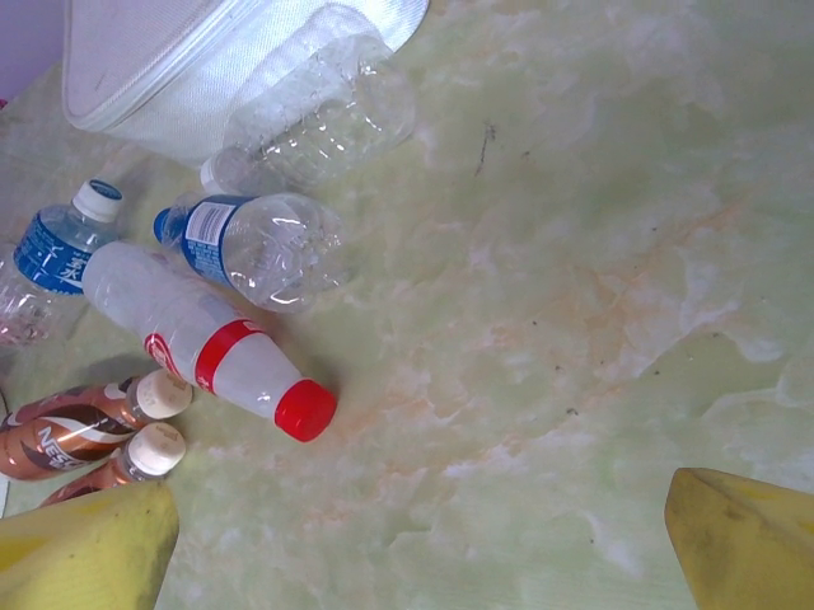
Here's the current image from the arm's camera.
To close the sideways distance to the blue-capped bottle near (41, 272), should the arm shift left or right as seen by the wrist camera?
left
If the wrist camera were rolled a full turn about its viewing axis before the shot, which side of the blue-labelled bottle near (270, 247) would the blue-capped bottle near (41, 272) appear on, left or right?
left
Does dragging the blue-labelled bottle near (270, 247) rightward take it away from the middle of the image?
no
